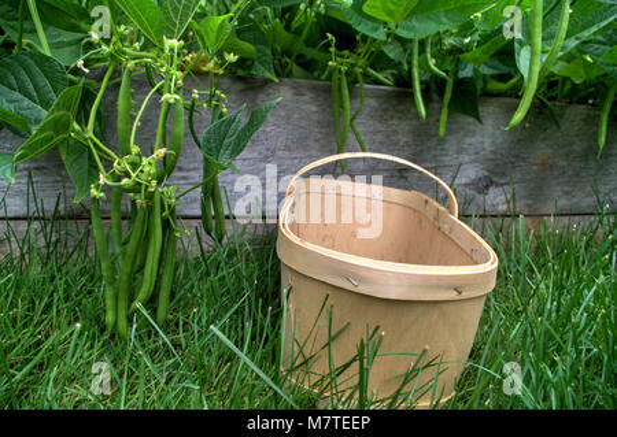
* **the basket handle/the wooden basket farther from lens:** The basket handle.
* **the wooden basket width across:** 20.5 cm.
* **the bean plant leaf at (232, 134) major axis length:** 8.8 cm.
